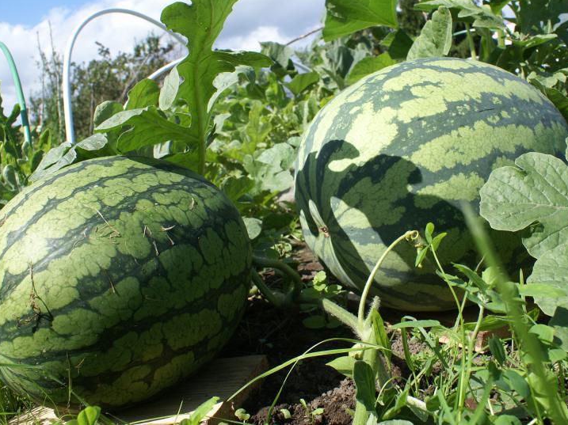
Teleop here, how wide is the plant stem at pixel (375, 271) so I can set the jaws, in mm?
5 mm

What's nearer the camera in this picture, the watermelon leaf at pixel (187, 73) or the plant stem at pixel (375, 271)?
the plant stem

